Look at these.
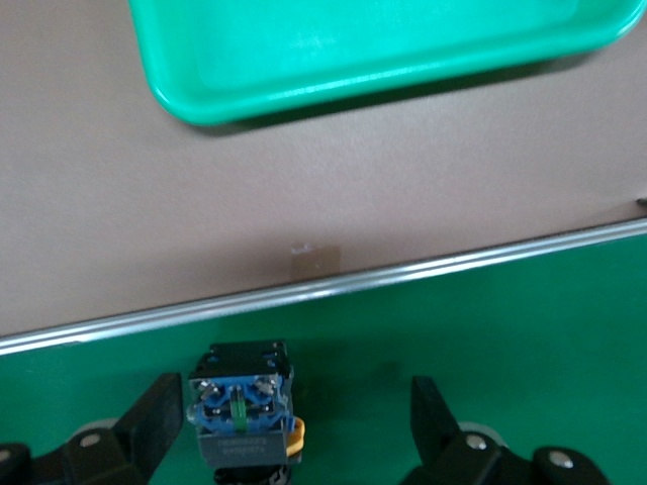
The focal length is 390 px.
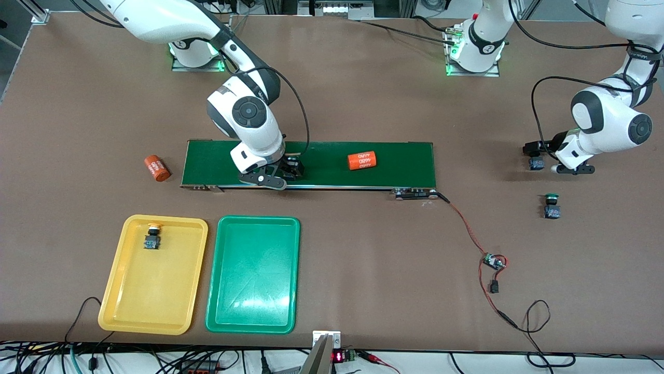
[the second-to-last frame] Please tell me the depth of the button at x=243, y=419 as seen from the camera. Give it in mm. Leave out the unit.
138

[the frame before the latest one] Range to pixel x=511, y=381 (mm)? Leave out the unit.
168

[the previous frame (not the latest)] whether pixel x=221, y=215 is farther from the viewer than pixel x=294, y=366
yes

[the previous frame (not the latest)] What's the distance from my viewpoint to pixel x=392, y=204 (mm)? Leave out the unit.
226

